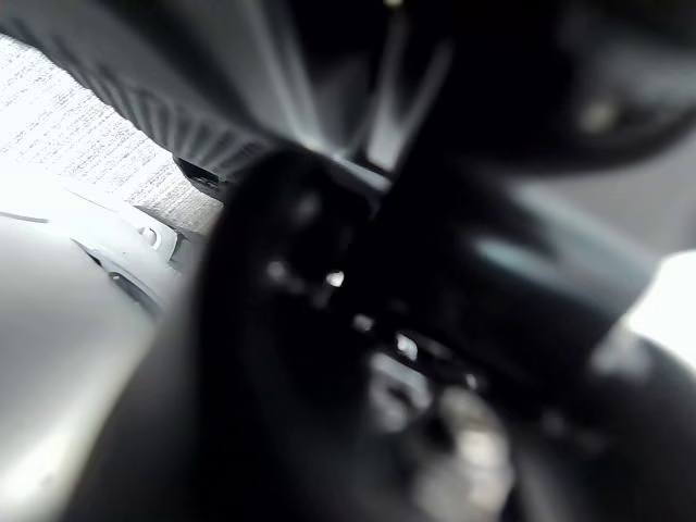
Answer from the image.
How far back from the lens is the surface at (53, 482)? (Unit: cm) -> 11.6
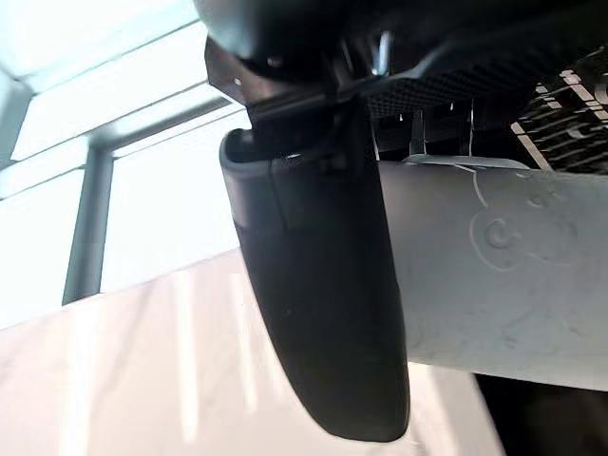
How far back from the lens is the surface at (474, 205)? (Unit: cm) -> 7.8
